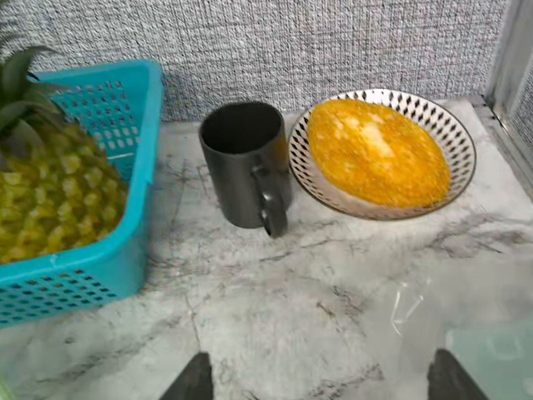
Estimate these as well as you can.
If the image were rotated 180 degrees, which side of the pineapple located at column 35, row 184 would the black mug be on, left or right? left
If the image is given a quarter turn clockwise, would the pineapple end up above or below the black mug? above
